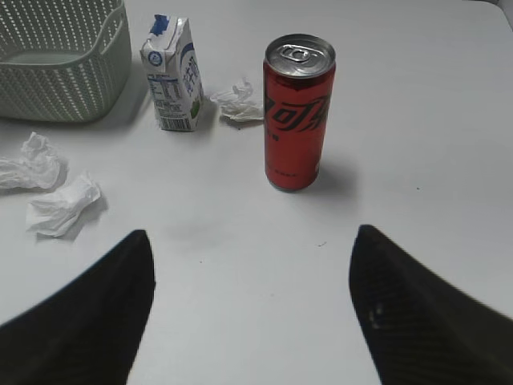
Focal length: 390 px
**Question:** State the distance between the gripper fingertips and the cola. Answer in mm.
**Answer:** approx. 210 mm

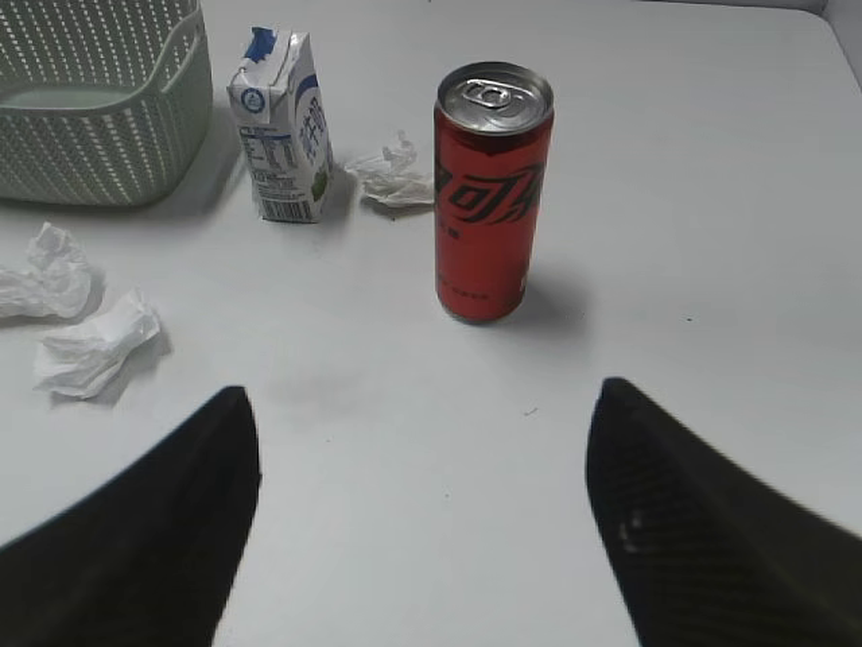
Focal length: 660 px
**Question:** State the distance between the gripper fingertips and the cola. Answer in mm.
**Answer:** approx. 213 mm

